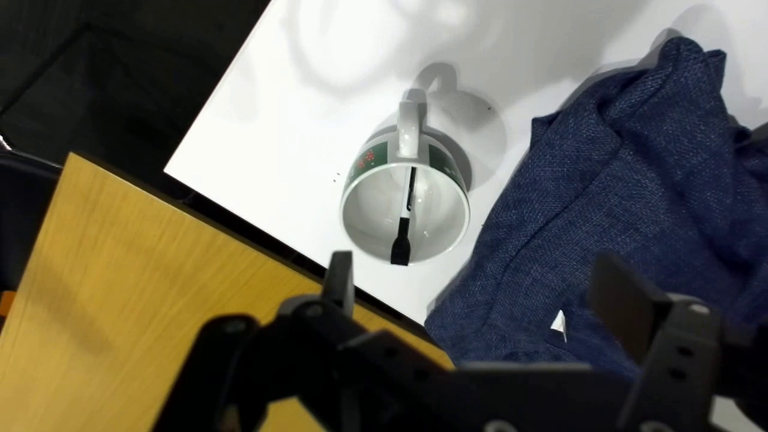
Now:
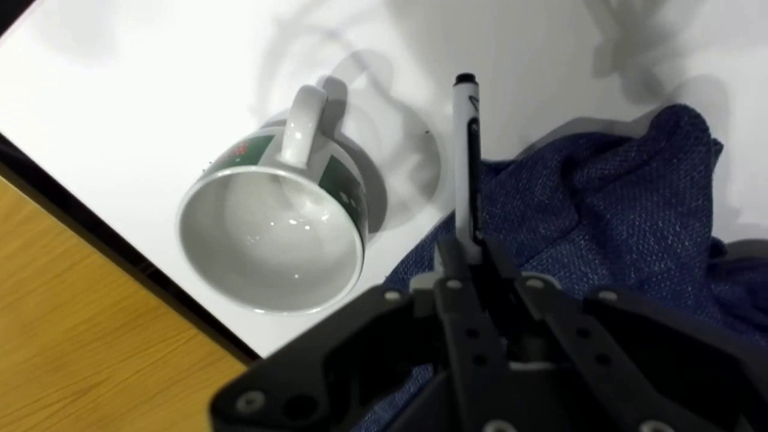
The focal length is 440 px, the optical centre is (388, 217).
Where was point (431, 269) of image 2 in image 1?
[516, 209]
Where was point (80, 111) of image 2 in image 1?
[247, 161]
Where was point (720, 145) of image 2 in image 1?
[723, 54]
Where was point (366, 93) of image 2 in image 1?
[439, 93]
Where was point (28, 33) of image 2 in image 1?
[210, 119]
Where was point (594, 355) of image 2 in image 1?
on the gripper
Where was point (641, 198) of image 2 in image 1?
[667, 112]
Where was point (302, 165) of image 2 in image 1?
[415, 156]
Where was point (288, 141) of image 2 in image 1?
[402, 142]
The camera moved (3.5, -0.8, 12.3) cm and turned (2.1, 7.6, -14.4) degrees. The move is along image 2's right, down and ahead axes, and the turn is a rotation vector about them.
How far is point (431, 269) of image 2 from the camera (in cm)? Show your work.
Same point in image 1: (516, 209)
Lens distortion: small
With the camera's turn undone = (516, 209) rotated by (-2.1, -7.6, 14.4) degrees = (451, 249)
Parallax in x = 451 - 431 = 20 px
Pixels from centre = 451 - 388 = 63 px
Depth = (focal length × move right - pixels from centre × move ahead) / parallax = (440 × 3.5 - 63 × 12.3) / 20 = (1540 - 774.9) / 20 = 765.1 / 20 = 38.3 cm
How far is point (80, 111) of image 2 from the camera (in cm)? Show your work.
Same point in image 1: (247, 161)
Lens distortion: small
With the camera's turn undone = (247, 161) rotated by (-2.1, -7.6, 14.4) degrees = (199, 132)
Parallax in x = 199 - 80 = 119 px
Pixels from centre = 199 - 388 = -189 px
Depth = (focal length × move right - pixels from centre × move ahead) / parallax = (440 × 3.5 - (-189) × 12.3) / 119 = (1540 - (-2324.7)) / 119 = 3864.7 / 119 = 32.5 cm
